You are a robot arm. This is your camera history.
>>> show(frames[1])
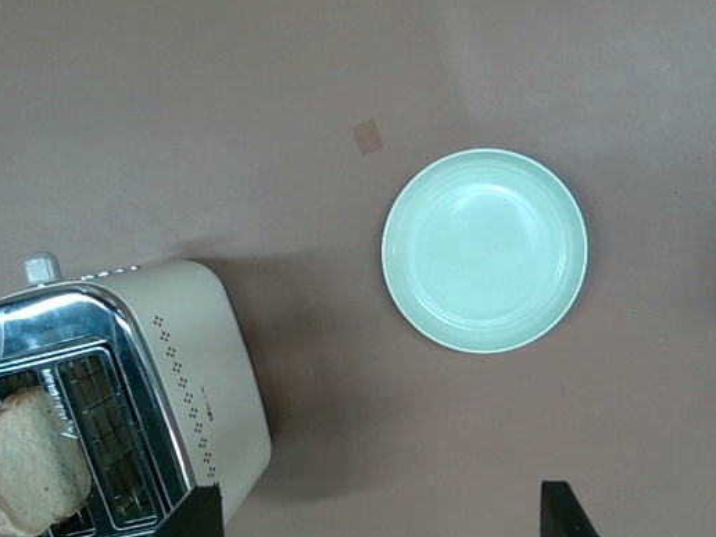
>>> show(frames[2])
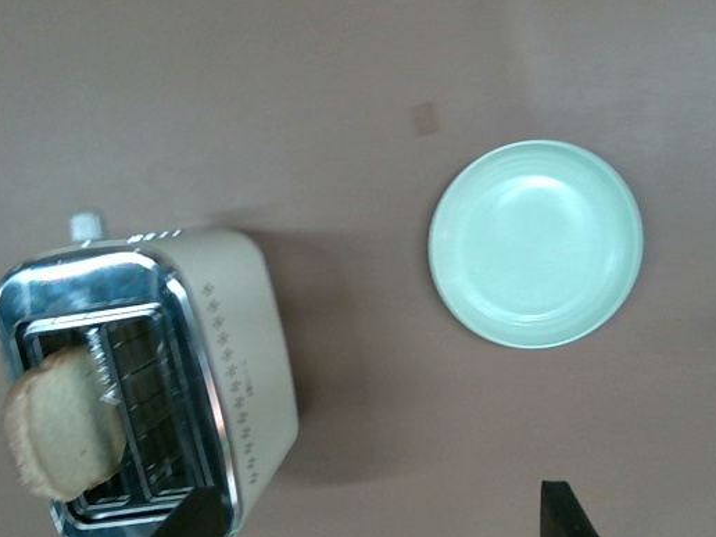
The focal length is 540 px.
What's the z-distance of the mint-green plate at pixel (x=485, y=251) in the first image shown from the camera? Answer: Roughly 0.538 metres.
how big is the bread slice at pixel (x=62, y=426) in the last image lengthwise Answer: I'd say 0.097 metres.
